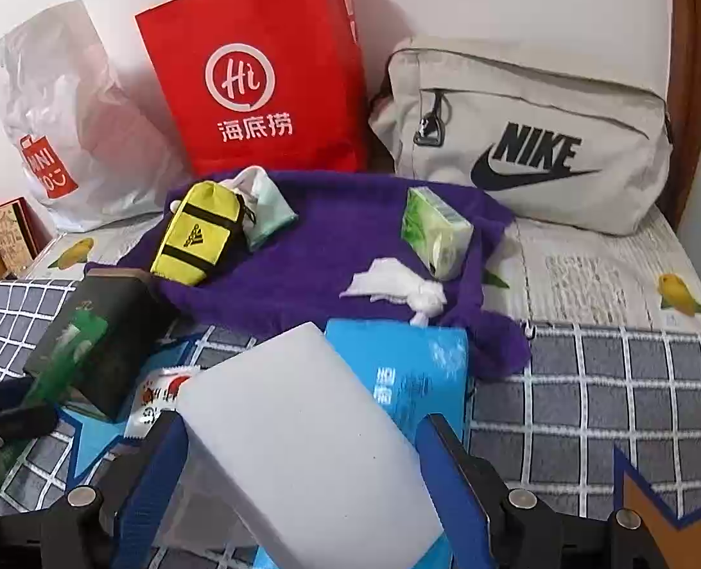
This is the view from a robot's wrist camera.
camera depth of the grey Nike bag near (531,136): 0.347 meters
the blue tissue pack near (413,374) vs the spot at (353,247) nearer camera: the blue tissue pack near (413,374)
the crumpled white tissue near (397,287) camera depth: 0.316 meters
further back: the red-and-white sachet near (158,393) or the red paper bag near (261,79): the red paper bag
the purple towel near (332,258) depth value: 0.372 meters
